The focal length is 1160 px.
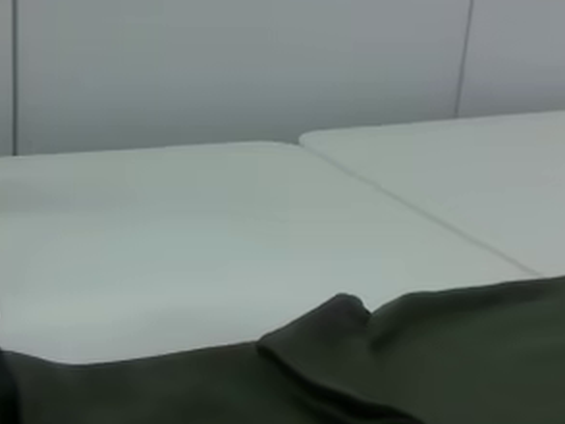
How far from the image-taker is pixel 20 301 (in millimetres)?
585

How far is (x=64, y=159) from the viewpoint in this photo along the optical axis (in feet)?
2.708

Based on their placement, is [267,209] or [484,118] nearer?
[267,209]

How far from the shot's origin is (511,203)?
79.7 cm

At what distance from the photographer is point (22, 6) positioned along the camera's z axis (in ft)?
2.756

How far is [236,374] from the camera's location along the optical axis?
0.505 m

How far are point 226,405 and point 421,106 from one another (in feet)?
1.938

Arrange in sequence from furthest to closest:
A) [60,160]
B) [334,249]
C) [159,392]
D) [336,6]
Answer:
[336,6], [60,160], [334,249], [159,392]

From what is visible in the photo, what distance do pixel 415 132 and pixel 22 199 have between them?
359 millimetres

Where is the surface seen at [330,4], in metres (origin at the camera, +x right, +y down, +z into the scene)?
(0.039, -0.168, 0.953)

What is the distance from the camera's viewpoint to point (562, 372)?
21.51 inches

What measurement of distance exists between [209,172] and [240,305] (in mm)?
232

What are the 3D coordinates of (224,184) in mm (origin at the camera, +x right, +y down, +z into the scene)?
(-39, -19, 796)

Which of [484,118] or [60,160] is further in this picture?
[484,118]

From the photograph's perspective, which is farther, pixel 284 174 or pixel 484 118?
pixel 484 118

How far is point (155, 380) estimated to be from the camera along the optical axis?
49.1 cm

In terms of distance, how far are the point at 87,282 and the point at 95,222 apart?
0.094m

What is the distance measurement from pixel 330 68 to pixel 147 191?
265 millimetres

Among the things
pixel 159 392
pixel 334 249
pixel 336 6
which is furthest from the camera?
pixel 336 6

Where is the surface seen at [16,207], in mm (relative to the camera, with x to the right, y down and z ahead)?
(-166, -3, 719)

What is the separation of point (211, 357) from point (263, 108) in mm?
466

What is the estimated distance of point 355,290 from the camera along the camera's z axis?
2.072 ft

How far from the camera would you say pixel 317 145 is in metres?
0.902
